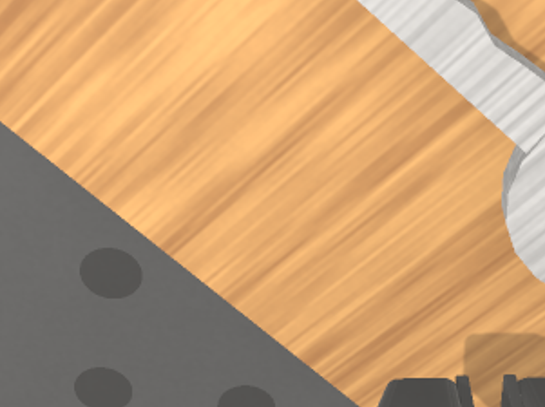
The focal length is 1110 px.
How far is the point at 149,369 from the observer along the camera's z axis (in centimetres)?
12.2

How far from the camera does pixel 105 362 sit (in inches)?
4.79

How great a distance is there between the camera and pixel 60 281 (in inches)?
4.57

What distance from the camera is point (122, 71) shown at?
0.334 ft

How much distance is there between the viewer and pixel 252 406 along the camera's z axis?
12.4 cm

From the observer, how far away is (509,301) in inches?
4.48

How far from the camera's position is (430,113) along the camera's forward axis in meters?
0.103

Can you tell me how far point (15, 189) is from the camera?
11.0cm

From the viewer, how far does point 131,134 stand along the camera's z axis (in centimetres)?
10.5
